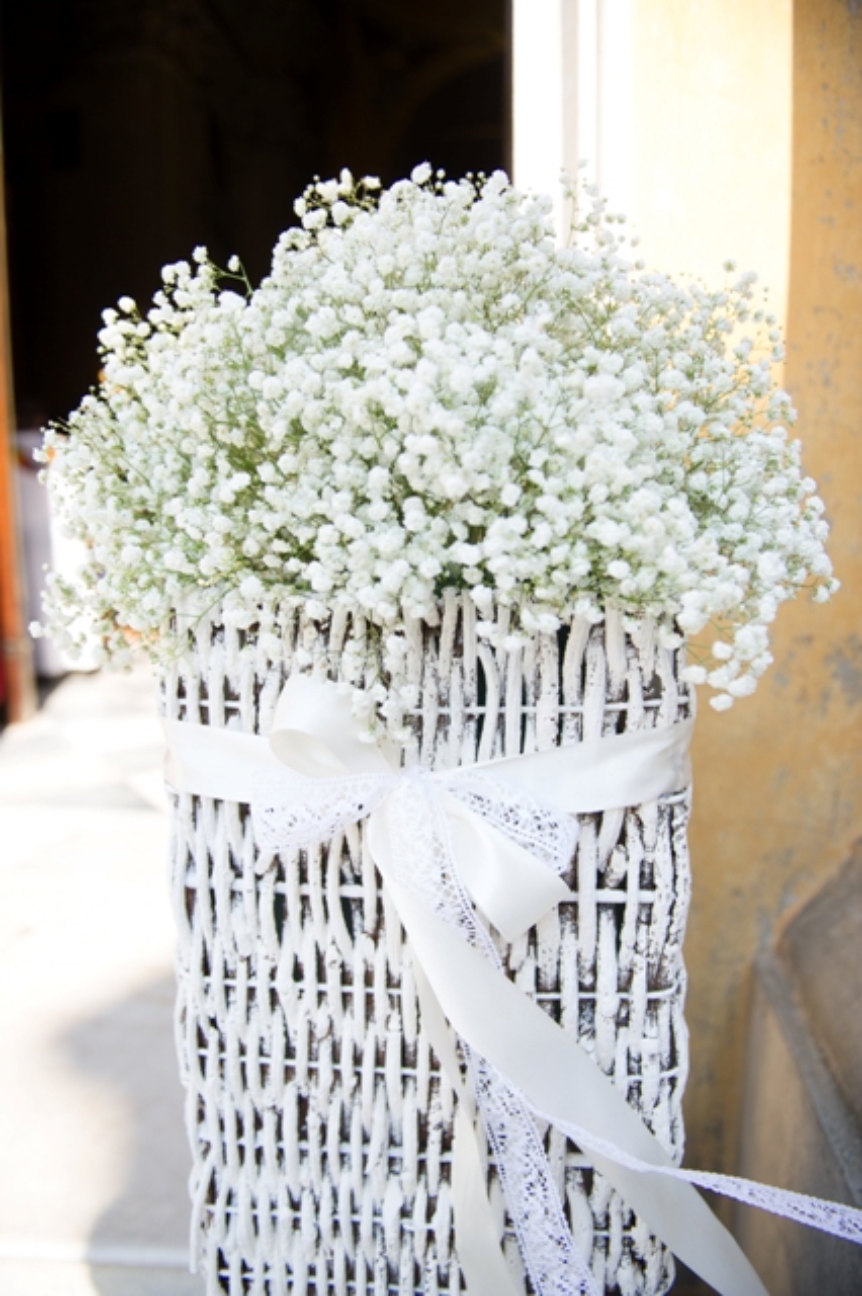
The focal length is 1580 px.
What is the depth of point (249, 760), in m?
0.916
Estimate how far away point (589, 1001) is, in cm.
93.2
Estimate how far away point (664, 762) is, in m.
0.896
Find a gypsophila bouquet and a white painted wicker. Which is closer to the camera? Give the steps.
Gypsophila bouquet: at (436, 434), depth: about 83.7 cm
White painted wicker: at (347, 979), depth: about 94.2 cm
Comparison: 83.7 < 94.2
Closer: gypsophila bouquet
